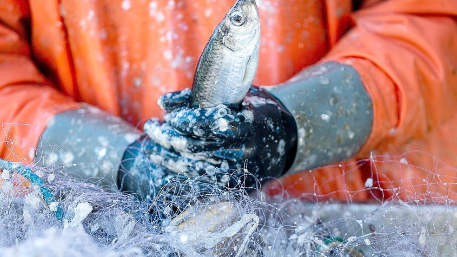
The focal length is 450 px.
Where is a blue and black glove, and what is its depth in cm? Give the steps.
Pixel: (228, 136)
Edge pixels: (144, 128), (296, 143)
Size in the image = sqrt((296 - 144)**2 + (143 - 128)**2) = 153 px
Actual size ~ 15.7 cm
Distance from the camera = focal length * actual size / size in the image = 450 * 15.7 / 153 = 46.2 cm
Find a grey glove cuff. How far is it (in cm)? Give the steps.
Pixel: (327, 113)
Edge pixels: (327, 62), (327, 163)
Size in the image = 163 - 62 = 101 px
Actual size ~ 12.4 cm
Distance from the camera = focal length * actual size / size in the image = 450 * 12.4 / 101 = 55.2 cm
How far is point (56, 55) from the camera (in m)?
0.645
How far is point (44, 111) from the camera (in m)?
0.582
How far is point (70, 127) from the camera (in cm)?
57.6
